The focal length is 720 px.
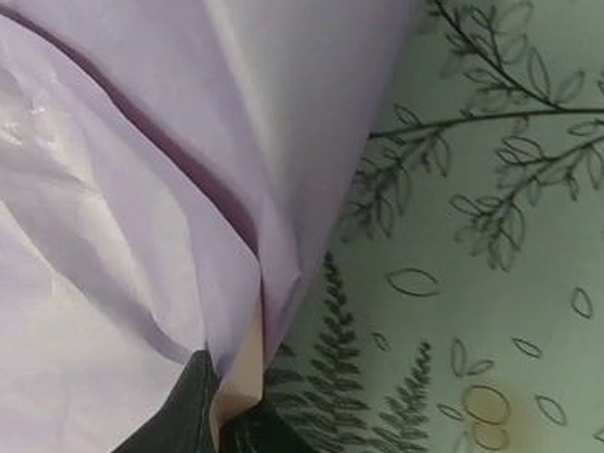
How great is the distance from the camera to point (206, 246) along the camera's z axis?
0.130m

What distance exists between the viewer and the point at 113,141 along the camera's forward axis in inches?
5.54

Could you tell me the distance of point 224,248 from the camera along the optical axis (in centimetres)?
12.7

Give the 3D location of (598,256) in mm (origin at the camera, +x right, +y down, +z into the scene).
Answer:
(48, 5, 122)

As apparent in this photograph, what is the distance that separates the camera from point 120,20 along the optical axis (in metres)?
0.135

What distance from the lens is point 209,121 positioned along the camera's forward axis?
128 millimetres

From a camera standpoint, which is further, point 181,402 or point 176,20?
point 176,20

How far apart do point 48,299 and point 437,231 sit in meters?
0.086

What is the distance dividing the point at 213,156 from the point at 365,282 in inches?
1.63

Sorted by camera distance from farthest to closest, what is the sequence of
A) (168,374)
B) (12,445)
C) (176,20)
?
1. (12,445)
2. (168,374)
3. (176,20)

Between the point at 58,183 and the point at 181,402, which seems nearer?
the point at 181,402

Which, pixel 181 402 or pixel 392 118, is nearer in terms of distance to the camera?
pixel 181 402

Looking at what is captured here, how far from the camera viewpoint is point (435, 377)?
0.467ft

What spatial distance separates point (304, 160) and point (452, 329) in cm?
4.5

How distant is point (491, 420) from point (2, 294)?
11.2 cm

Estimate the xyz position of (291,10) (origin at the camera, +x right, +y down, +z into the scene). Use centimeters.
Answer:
(-0.2, -3.4, 11.7)

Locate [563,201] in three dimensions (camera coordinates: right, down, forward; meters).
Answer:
(0.042, -0.004, 0.123)

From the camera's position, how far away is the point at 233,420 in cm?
9.9

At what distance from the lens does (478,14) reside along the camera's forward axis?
124 millimetres

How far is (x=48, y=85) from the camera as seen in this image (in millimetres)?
147

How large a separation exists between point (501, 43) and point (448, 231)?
3.3 cm

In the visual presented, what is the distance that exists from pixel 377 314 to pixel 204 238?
0.132ft

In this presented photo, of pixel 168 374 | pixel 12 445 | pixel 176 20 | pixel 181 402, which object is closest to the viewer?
pixel 181 402
